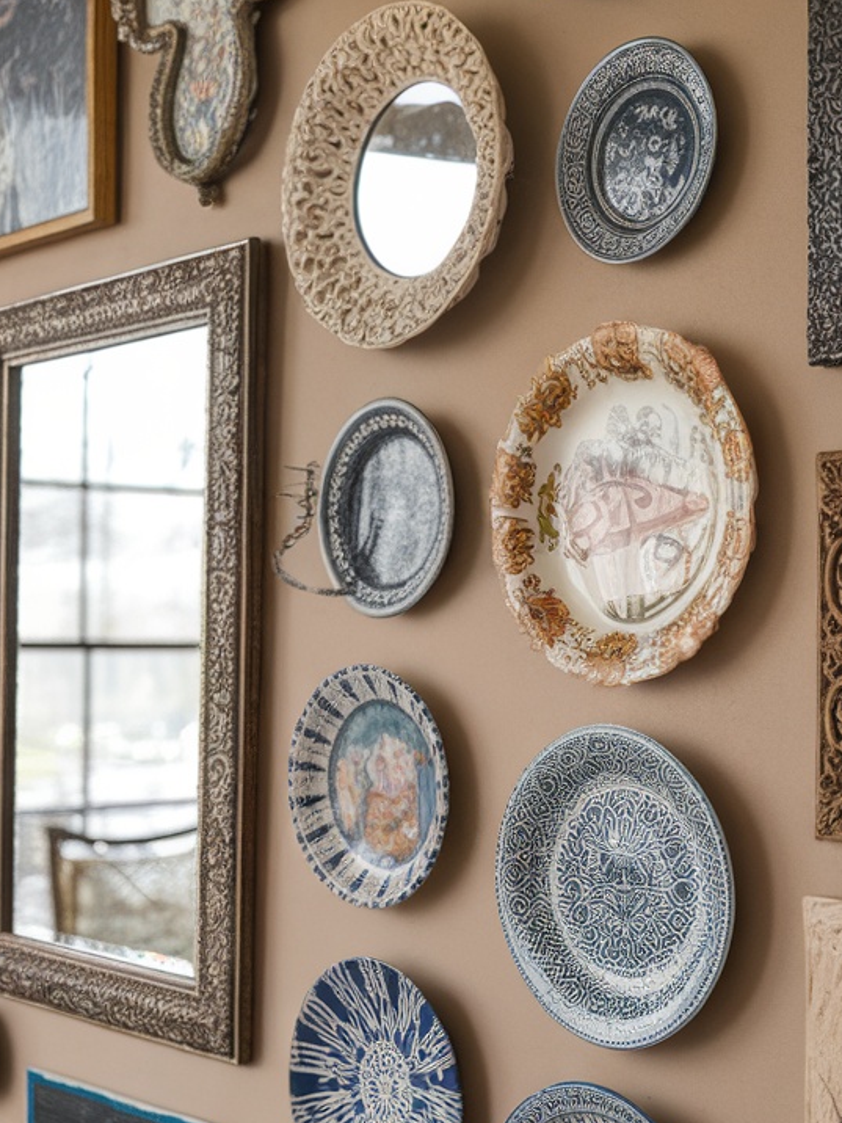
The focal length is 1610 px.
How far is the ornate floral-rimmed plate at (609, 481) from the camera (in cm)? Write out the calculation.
Opposite edges: (622, 321), (622, 684)
Physical span: about 32.3 cm
Span in the image = 684 - 321 = 363 px
Depth = focal length * physical span / span in the image = 1610 * 32.3 / 363 = 143.3 cm
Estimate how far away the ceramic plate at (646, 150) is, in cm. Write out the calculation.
Opposite edges: (640, 38), (638, 260)
Physical span: about 19.8 cm
Span in the image = sqrt((640 - 638)^2 + (260 - 38)^2) = 222 px
Depth = focal length * physical span / span in the image = 1610 * 19.8 / 222 = 143.6 cm
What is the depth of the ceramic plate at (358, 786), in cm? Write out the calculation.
Opposite edges: (368, 664), (367, 907)
Physical span: about 25.3 cm
Span in the image = sqrt((368 - 367)^2 + (907 - 664)^2) = 243 px
Depth = focal length * physical span / span in the image = 1610 * 25.3 / 243 = 167.6 cm
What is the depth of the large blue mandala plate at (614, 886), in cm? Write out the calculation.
Opposite edges: (610, 724), (612, 1048)
Physical span: about 28.7 cm
Span in the image = sqrt((612 - 610)^2 + (1048 - 724)^2) = 324 px
Depth = focal length * physical span / span in the image = 1610 * 28.7 / 324 = 142.6 cm
